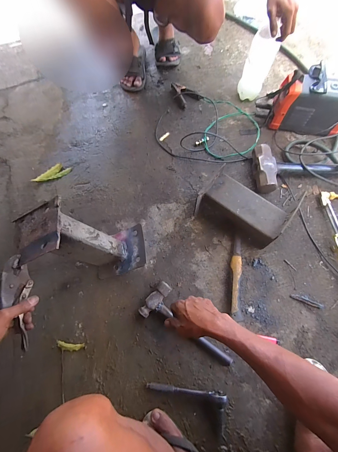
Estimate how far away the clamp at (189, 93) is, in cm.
90.5
